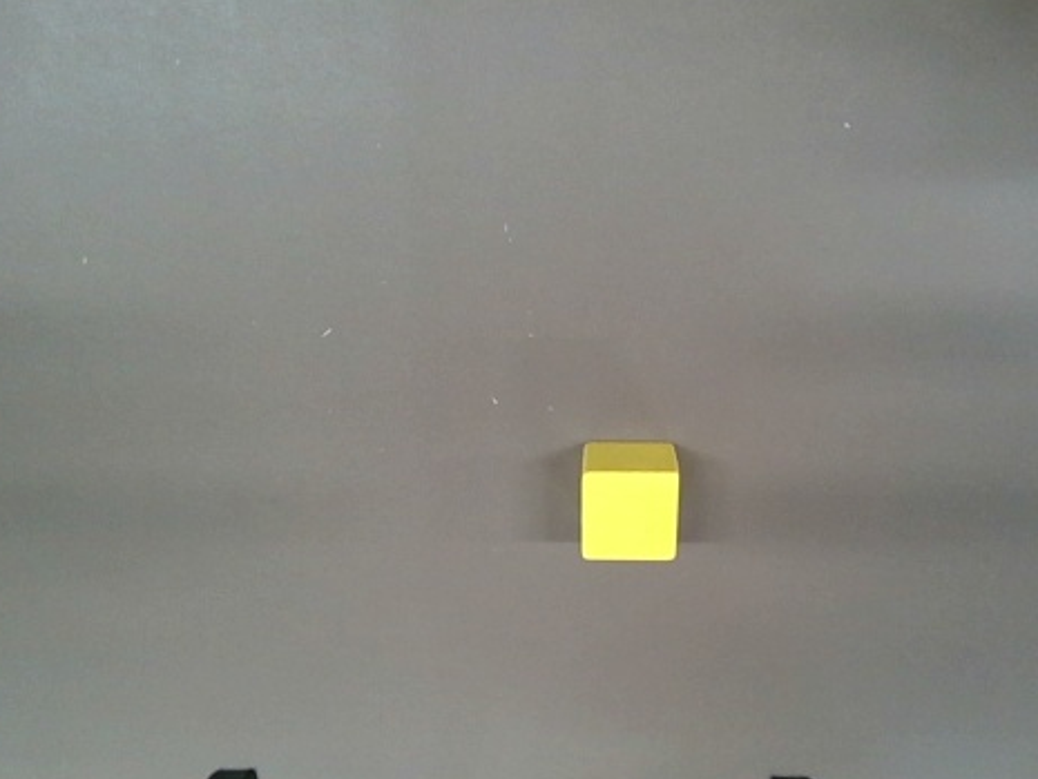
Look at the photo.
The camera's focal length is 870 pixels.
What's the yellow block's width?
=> Around 5 cm
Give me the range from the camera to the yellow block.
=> Around 43 cm
